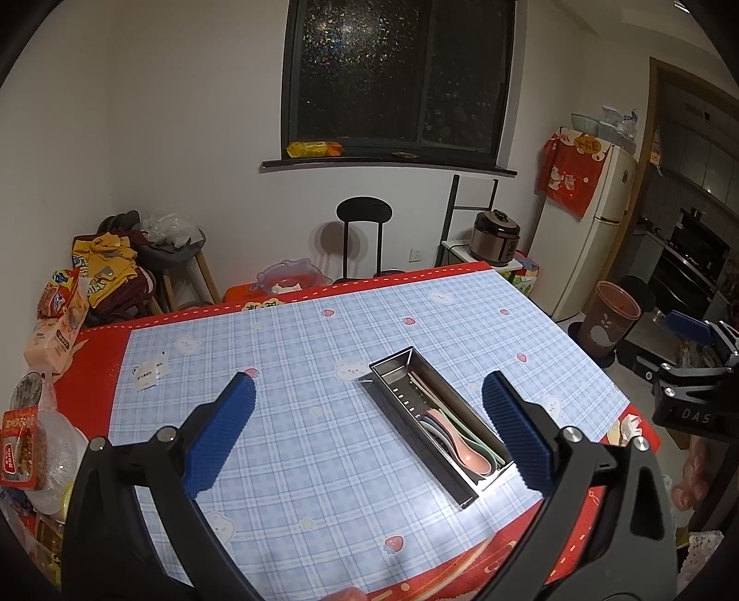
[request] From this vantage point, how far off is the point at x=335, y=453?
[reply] The depth at the point at x=335, y=453 is 0.38 m.
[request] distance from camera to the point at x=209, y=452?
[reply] The range from the camera to the point at x=209, y=452 is 0.07 m.
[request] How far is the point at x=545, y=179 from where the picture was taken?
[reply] The distance between the lens and the point at x=545, y=179 is 1.65 m.
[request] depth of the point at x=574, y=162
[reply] The depth of the point at x=574, y=162 is 1.36 m.
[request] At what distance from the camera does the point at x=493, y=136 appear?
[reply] The camera is separated from the point at x=493, y=136 by 1.58 m.
